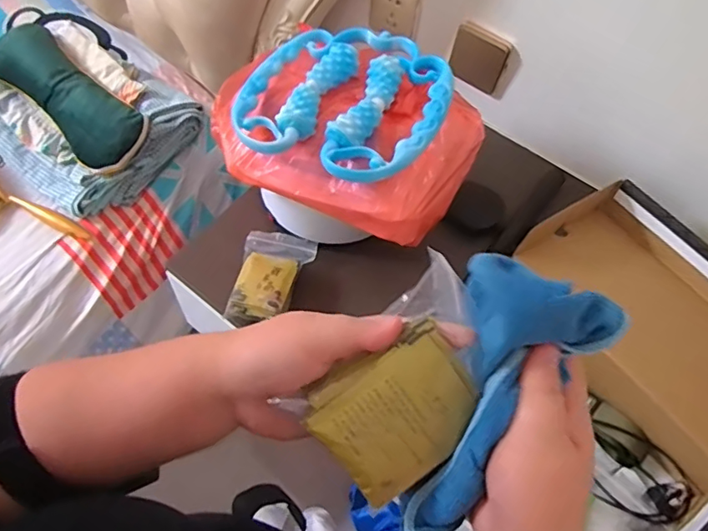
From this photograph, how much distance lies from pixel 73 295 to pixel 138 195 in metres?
0.22

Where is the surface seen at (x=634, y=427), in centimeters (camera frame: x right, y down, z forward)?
(30.5, 17.7, 60.4)

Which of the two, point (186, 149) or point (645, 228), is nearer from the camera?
point (645, 228)

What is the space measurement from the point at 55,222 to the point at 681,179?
105.1 centimetres

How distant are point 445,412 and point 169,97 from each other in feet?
3.16

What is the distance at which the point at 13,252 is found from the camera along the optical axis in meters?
0.93

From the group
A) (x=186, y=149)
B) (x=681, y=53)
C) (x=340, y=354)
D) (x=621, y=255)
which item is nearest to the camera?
(x=340, y=354)

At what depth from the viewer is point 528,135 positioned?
2.913ft

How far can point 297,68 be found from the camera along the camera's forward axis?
675mm

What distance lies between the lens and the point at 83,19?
1221mm

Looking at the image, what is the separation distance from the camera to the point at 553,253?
673 millimetres

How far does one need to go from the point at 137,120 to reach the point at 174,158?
12.7 cm

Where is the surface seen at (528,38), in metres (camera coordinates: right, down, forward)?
(0.268, -0.351, 0.840)

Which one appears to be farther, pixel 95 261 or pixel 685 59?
pixel 95 261

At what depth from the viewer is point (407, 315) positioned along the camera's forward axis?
29.4 centimetres

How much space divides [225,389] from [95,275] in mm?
760

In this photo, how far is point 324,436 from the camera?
0.28m

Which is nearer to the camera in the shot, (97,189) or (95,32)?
(97,189)

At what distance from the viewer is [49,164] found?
999 millimetres

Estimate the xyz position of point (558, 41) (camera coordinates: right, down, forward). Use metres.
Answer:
(0.311, -0.342, 0.831)

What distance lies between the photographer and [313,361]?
0.955 feet

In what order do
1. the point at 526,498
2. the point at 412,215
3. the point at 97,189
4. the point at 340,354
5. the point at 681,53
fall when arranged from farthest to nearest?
1. the point at 97,189
2. the point at 681,53
3. the point at 412,215
4. the point at 340,354
5. the point at 526,498

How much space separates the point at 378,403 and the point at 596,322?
116 mm
